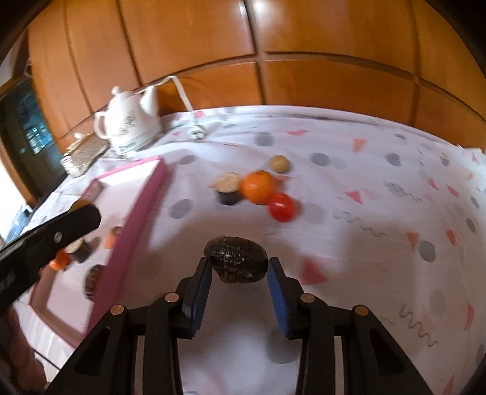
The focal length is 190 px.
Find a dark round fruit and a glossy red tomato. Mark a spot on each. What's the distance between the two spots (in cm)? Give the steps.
Dark round fruit: pixel (238, 259), depth ≈ 11.5 cm
Glossy red tomato: pixel (282, 210), depth ≈ 18.0 cm
Difference in the image plane ≈ 5.3 cm
Depth difference = 18.0 - 11.5 = 6.5 cm
Distance = √(difference in the image plane² + depth difference²) = √(5.3² + 6.5²) = 8.4 cm
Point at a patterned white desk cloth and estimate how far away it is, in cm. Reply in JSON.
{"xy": [387, 233], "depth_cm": 15.4}
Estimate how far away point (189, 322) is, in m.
0.067
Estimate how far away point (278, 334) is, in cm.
11.5
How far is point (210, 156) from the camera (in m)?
0.298
